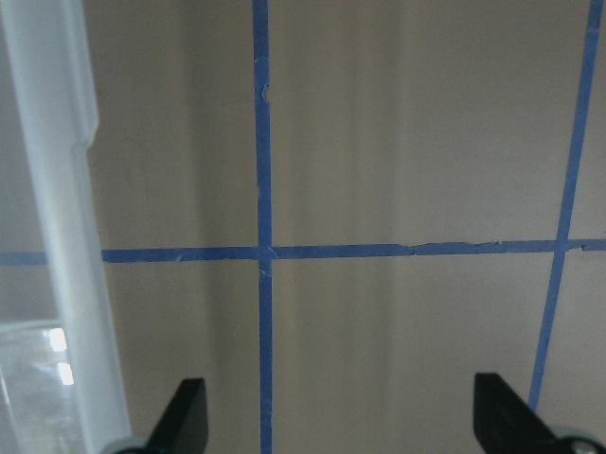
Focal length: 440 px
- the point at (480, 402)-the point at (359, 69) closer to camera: point at (480, 402)
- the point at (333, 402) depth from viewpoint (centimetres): 37.2
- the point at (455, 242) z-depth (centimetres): 34.4
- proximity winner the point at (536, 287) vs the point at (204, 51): point at (204, 51)
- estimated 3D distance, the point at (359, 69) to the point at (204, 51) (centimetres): 10.3
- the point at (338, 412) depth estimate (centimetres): 37.6
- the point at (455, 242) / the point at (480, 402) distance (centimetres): 21.7
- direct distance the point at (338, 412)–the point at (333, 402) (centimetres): 1.2
